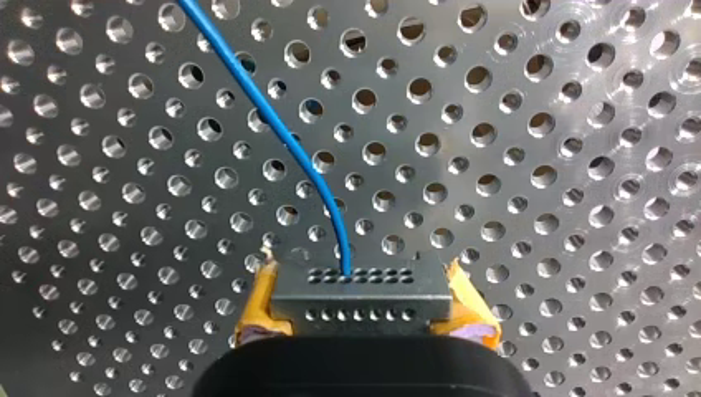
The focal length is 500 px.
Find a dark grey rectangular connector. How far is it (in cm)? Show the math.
Pixel: (386, 301)
Opposite edges: (271, 297), (450, 297)
Apparent size = 450 - 271 = 179 px
Real size: about 4.3 cm
Distance = focal length * real size / apparent size = 500 * 4.3 / 179 = 12.0 cm
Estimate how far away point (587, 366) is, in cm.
22.5
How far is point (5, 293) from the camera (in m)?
0.234
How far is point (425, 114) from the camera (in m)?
0.181
